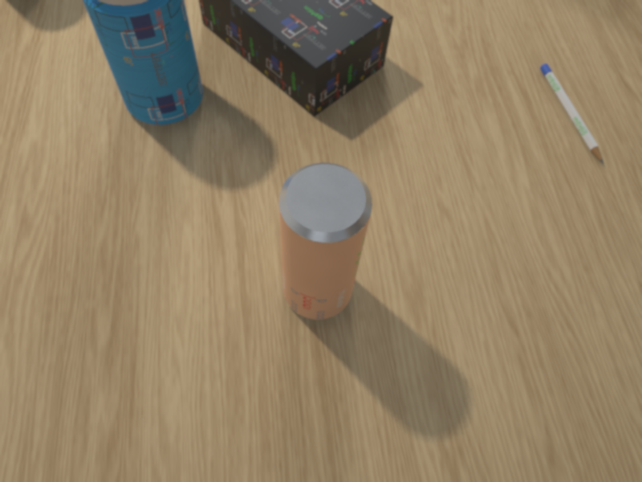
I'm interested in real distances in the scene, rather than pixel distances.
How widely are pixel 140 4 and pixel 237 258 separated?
0.644ft

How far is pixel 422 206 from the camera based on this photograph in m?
0.464

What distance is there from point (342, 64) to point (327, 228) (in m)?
0.232

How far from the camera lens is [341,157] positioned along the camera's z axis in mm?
484

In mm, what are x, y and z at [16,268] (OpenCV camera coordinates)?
(-236, 21, 423)

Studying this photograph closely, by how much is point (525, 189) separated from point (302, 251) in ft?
0.833

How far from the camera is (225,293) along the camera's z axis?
420 millimetres

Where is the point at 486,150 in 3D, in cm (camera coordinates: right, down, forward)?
(15.0, -8.2, 49.5)

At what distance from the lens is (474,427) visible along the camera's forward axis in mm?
382

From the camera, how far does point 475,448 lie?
0.375 m

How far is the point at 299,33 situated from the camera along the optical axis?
1.536 feet

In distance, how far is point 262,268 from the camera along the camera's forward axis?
0.431 m

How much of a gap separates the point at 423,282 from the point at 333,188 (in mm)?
156

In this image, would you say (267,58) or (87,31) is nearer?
(267,58)

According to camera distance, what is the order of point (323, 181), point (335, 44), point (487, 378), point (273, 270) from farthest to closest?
point (335, 44) → point (273, 270) → point (487, 378) → point (323, 181)

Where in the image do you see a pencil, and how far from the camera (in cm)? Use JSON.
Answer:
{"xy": [571, 111], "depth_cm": 51.1}

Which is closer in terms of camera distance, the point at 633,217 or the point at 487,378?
the point at 487,378

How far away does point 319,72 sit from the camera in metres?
0.458
